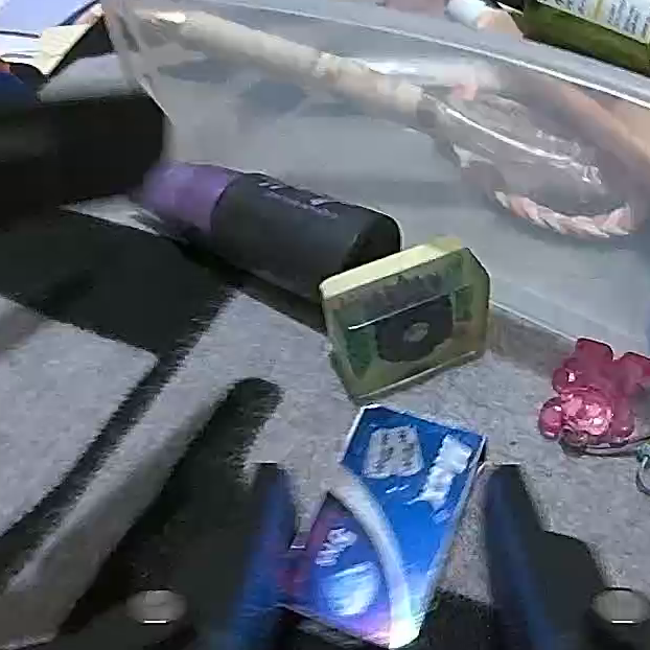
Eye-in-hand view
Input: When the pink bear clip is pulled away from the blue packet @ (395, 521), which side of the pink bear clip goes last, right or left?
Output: Left.
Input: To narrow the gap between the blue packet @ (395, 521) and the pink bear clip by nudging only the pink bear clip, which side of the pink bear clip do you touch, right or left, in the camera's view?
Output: Right.
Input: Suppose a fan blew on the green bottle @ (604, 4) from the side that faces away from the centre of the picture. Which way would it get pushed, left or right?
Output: Left.
